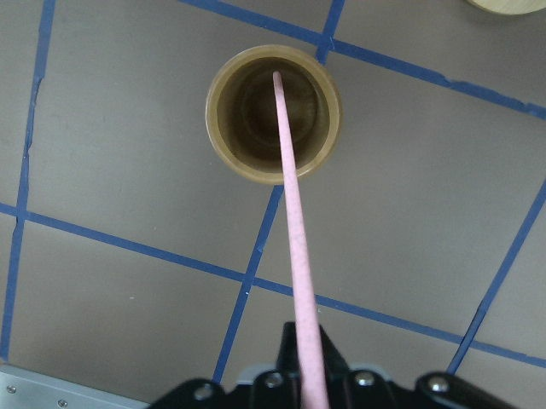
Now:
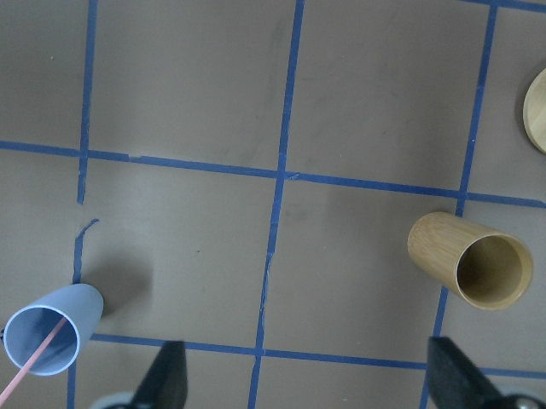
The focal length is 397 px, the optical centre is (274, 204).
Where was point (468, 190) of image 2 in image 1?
[335, 36]
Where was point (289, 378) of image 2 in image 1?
[60, 255]
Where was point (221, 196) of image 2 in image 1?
out of view
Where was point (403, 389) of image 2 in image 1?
[208, 300]
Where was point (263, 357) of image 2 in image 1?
[26, 221]
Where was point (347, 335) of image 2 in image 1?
[139, 214]
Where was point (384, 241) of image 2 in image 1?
[201, 90]
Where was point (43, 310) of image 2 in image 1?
out of view
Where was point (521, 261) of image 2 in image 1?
[328, 114]
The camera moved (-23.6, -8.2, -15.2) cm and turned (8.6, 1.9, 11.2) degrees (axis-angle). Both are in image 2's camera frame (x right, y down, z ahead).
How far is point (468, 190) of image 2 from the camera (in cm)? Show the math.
Match in image 1: (335, 36)
Lens distortion: small
With the camera's turn undone = (335, 36) rotated by (-8.6, -1.9, -11.2) degrees = (293, 96)
Shift in x = 293 - 468 = -175 px
Pixels from centre = 293 - 274 = 19 px
Depth = (focal length * move right - pixels from centre * move ahead) / shift = (397 * (-23.6) - 19 * (-15.2)) / (-175) = (-9369.2 - (-288.8)) / (-175) = -9080.4 / (-175) = 51.9 cm
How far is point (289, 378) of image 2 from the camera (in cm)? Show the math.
Match in image 1: (60, 255)
Lens distortion: small
With the camera's turn undone = (60, 255) rotated by (-8.6, -1.9, -11.2) degrees = (55, 364)
Shift in x = 55 - 289 = -234 px
Pixels from centre = 55 - 274 = -219 px
Depth = (focal length * move right - pixels from centre * move ahead) / shift = (397 * (-23.6) - (-219) * (-15.2)) / (-234) = (-9369.2 - 3328.8) / (-234) = -12698 / (-234) = 54.3 cm
